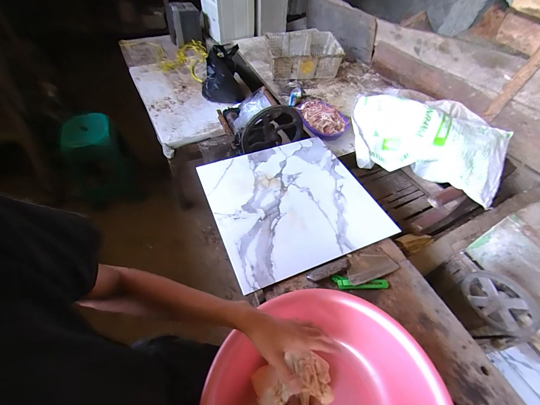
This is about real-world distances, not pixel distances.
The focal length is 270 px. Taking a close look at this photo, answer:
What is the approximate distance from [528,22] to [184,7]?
2037 mm

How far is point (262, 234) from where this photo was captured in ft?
2.510

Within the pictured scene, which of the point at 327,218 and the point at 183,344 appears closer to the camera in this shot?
the point at 183,344

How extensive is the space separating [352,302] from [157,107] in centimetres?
146.2

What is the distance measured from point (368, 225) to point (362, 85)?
1315 millimetres

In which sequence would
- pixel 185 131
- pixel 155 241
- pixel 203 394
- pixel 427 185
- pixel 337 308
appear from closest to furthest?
pixel 203 394
pixel 337 308
pixel 427 185
pixel 185 131
pixel 155 241

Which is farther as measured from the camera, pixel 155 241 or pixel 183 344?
pixel 155 241

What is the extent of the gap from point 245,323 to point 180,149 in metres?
1.202

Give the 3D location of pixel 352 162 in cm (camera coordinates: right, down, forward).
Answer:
(41.6, -20.0, 135.1)

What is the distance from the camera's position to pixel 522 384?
1.281m

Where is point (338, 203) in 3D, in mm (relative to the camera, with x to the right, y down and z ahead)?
(218, 4, 858)

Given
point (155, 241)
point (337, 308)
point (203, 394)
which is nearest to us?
point (203, 394)

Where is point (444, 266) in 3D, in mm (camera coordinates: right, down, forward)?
(652, 241, 1006)

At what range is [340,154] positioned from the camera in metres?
1.337

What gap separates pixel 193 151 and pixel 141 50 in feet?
3.272

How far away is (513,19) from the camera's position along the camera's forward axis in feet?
4.151

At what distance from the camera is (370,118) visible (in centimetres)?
133.8

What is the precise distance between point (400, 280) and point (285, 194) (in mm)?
404

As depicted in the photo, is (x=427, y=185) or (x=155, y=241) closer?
(x=427, y=185)

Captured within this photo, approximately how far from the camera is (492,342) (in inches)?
36.17

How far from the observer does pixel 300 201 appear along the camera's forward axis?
0.852m

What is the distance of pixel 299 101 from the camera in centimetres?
160.5

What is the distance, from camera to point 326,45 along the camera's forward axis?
192.9 cm
